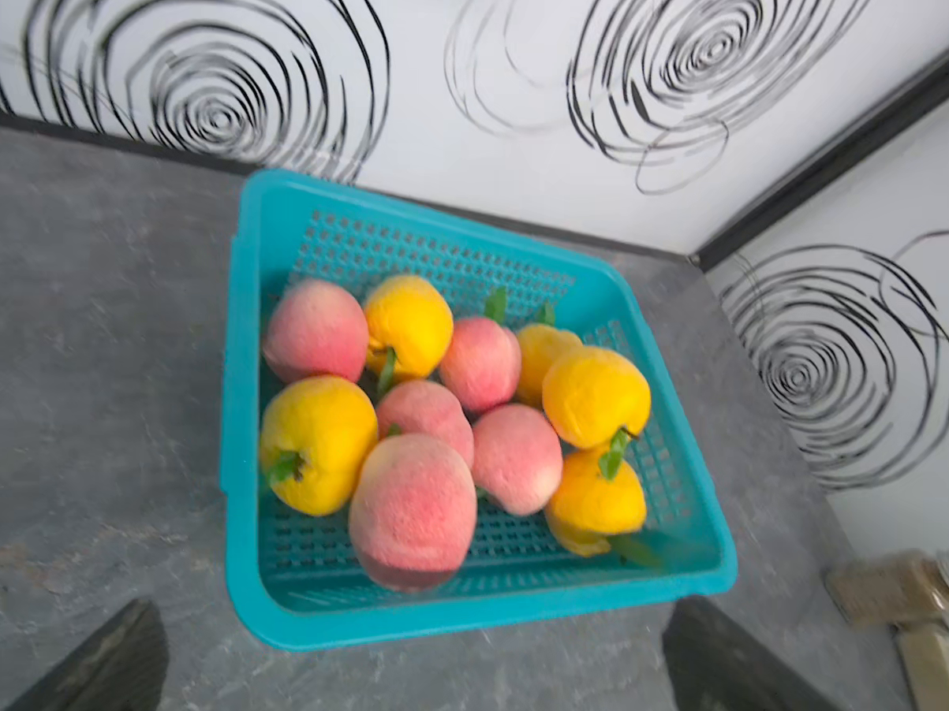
How far ahead of the fingertips is the peaches seen at [412, 510], measured along the gripper's pointing direction, in m? 0.145 metres.
To grab the basket seen at [246, 332], do I steer left or right? Left.
What's the z-distance of the basket seen at [246, 332] from the camera, in m? 0.281 metres.
